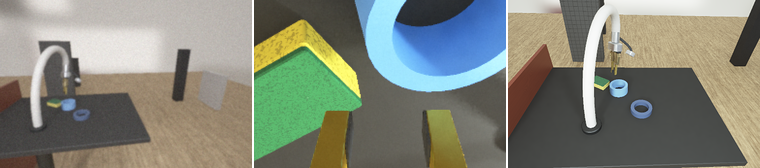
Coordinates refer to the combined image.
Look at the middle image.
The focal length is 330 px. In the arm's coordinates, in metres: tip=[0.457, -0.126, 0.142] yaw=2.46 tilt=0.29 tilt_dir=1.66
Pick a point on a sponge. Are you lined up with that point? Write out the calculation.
Sponge: at (268, 95)
Going straight down, the gripper lands at: (366, 42)
Error right in the picture ≈ -0.060 m
Error up in the picture ≈ -0.046 m
Picture right, in the arm's axes = (cos(yaw), sin(yaw)) = (cos(2.46), sin(2.46)) = (-0.777, 0.630)
Picture up, in the arm's axes = (-sin(yaw), cos(yaw)) = (-0.630, -0.777)
Move = error right × picture right + error up × picture up = -0.060 × (-0.777, 0.630) + (-0.046) × (-0.630, -0.777) = (0.076, -0.002) m
Goal = tip + move = (0.457, -0.126) + (0.076, -0.002) = (0.533, -0.128) m
Length of the move = √(0.076² + (-0.002)²) = 0.076 m
Lined up (within 0.02 m)? 0.076 ≥ 0.02, so no
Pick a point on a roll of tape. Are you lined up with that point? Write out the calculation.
Roll of tape: at (475, 30)
Going straight down, the gripper lands at: (366, 42)
Error right in the picture ≈ 0.075 m
Error up in the picture ≈ -0.028 m (as if seen from straight overhead; perspective puts the point's pixel above the landing spot)
Picture right, in the arm's axes = (cos(yaw), sin(yaw)) = (cos(2.46), sin(2.46)) = (-0.777, 0.630)
Picture up, in the arm's axes = (-sin(yaw), cos(yaw)) = (-0.630, -0.777)
Move = error right × picture right + error up × picture up = 0.075 × (-0.777, 0.630) + (-0.028) × (-0.630, -0.777) = (-0.041, 0.069) m
Goal = tip + move = (0.457, -0.126) + (-0.041, 0.069) = (0.416, -0.057) m
Length of the move = √((-0.041)² + 0.069²) = 0.080 m
Lined up (within 0.02 m)? 0.080 ≥ 0.02, so no
